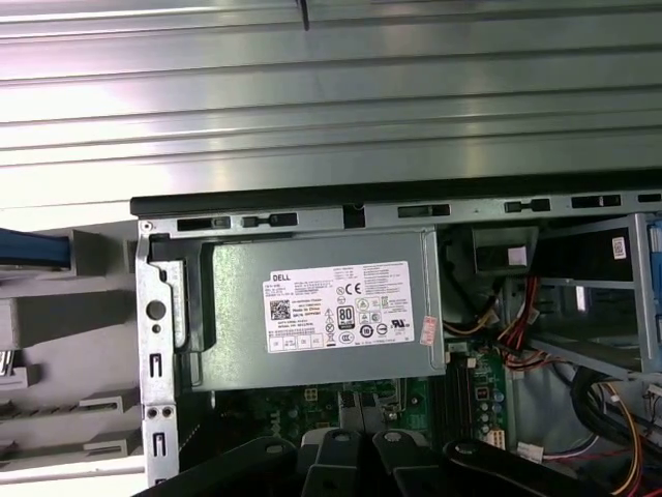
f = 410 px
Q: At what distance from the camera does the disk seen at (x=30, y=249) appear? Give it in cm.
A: 28.6 centimetres
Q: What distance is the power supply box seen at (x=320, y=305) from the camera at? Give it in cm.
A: 21.5 centimetres
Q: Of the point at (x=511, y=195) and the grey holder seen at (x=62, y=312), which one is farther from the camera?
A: the grey holder seen at (x=62, y=312)
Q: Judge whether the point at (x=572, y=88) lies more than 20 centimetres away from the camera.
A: yep
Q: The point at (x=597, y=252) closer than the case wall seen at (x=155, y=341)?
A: nope
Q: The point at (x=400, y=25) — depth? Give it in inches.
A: 15.1 inches
